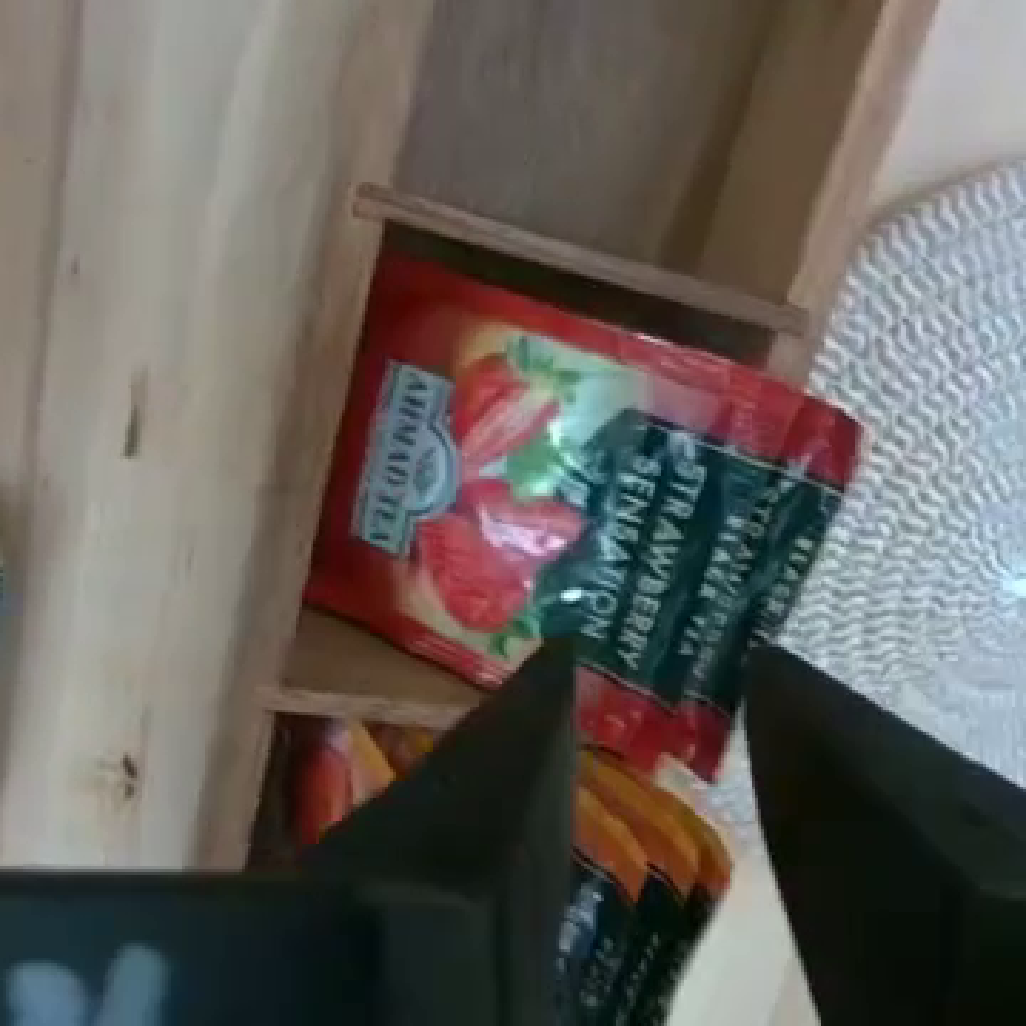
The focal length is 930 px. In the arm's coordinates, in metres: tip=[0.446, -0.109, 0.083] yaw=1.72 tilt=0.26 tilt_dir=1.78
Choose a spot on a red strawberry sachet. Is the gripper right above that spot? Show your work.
Red strawberry sachet: at (585, 494)
Spot straight below the gripper: (568, 545)
Offset right in the image ≈ 0.003 m
Offset up in the image ≈ 0.009 m
Image right, in the arm's axes = (cos(yaw), sin(yaw)) = (cos(1.72), sin(1.72)) = (-0.149, 0.989)
Image up, in the arm's axes = (-sin(yaw), cos(yaw)) = (-0.989, -0.149)
Move = offset right × image right + offset up × image up = 0.003 × (-0.149, 0.989) + 0.009 × (-0.989, -0.149) = (-0.009, 0.002) m
Target = tip + move = (0.446, -0.109) + (-0.009, 0.002) = (0.437, -0.107) m
Distance to move = √((-0.009)² + 0.002²) = 0.009 m
Lined up (within 0.02 m)? 0.009 < 0.02, so yes
